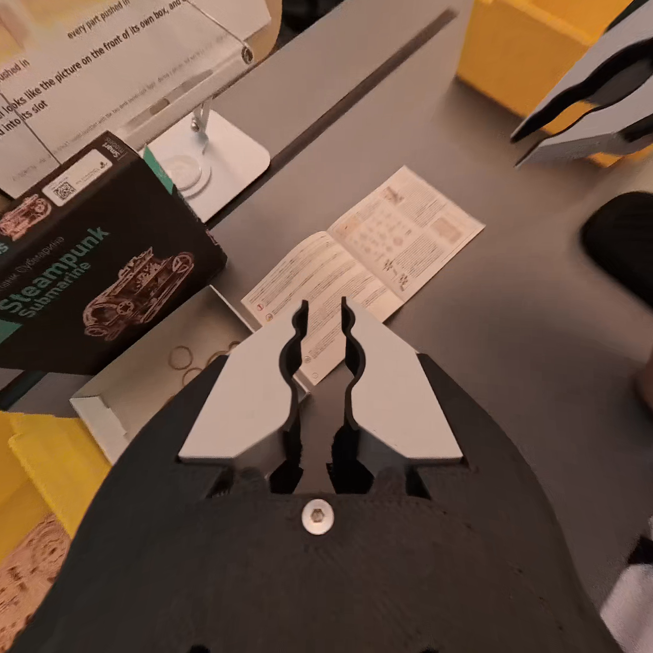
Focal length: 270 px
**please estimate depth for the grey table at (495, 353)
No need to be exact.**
~32 cm.

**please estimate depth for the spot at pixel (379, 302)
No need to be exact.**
~32 cm.

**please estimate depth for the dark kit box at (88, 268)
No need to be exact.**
~22 cm.

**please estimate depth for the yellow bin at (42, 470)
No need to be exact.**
~21 cm.

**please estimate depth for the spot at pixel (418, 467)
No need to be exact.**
~6 cm.

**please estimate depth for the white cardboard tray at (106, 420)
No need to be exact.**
~30 cm.

